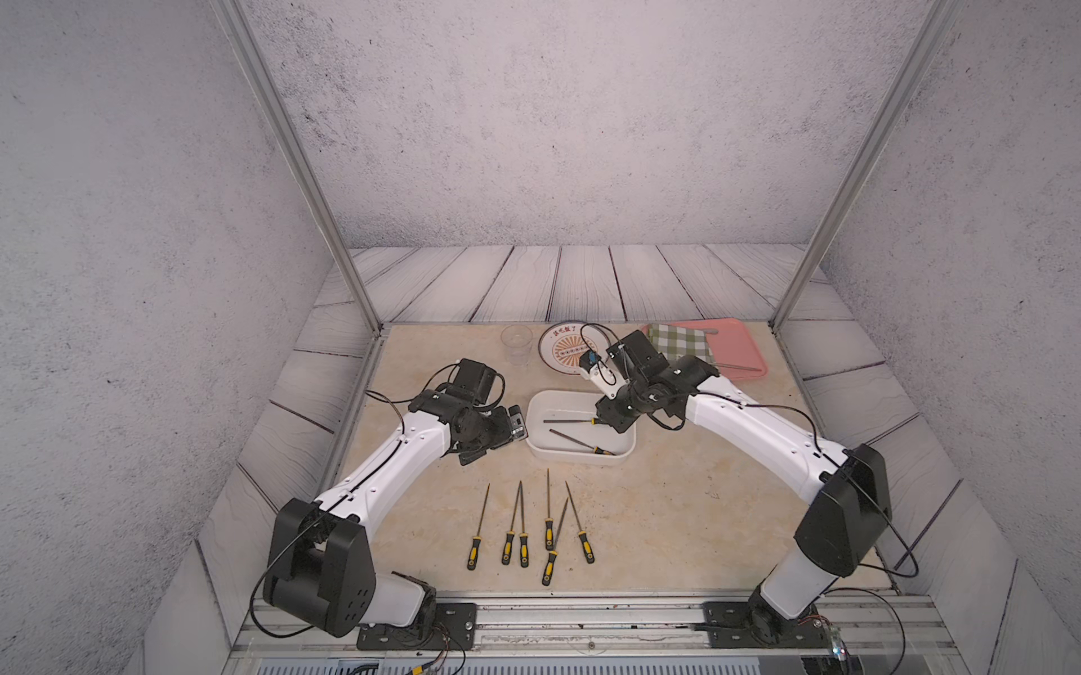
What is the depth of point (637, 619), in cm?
76.0
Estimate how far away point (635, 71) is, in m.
0.796
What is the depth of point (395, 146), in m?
0.893
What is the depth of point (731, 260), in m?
1.119
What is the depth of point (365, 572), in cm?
44.0
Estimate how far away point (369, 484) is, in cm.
47.3
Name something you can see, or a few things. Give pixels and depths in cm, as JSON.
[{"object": "clear plastic cup", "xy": [516, 340], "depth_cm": 114.9}, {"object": "aluminium front rail", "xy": [617, 628], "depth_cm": 75.9}, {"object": "leftmost yellow-black file", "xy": [474, 556], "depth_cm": 82.2}]
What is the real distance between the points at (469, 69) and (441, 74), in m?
0.054
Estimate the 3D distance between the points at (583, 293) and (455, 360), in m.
0.399
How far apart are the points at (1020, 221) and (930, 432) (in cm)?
36.8
